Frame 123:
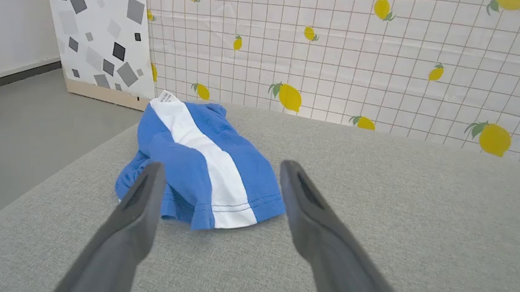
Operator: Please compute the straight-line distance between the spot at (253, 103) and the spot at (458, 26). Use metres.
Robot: ~0.605 metres
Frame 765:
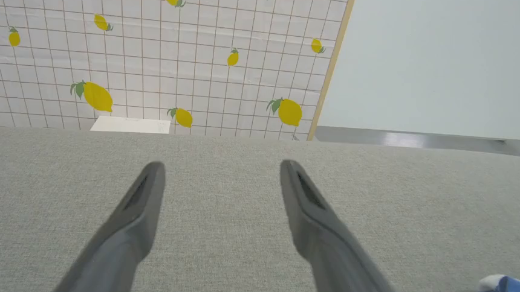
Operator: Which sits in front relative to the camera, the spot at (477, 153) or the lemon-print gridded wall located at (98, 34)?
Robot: The spot at (477, 153)
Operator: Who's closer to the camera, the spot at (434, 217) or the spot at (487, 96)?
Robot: The spot at (434, 217)
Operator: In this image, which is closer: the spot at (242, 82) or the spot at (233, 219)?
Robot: The spot at (233, 219)
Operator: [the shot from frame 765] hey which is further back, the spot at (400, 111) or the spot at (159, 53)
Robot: The spot at (400, 111)
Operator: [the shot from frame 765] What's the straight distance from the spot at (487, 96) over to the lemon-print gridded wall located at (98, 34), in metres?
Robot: ~1.466 metres
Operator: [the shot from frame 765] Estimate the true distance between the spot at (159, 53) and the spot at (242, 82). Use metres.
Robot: ~0.251 metres
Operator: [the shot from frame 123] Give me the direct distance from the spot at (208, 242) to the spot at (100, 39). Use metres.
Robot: ~1.236 metres
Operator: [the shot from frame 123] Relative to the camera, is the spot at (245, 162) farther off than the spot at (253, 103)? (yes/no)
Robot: No
